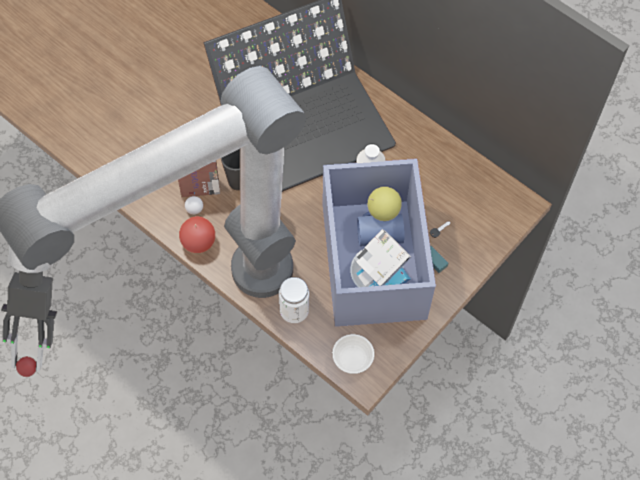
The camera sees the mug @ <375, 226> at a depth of 2.51 meters.
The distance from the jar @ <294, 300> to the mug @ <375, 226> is 0.27 meters.
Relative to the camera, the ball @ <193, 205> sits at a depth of 2.56 meters.
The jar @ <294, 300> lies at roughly 2.38 meters from the camera.
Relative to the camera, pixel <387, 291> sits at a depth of 2.33 meters.
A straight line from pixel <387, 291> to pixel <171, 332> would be 1.22 meters long.
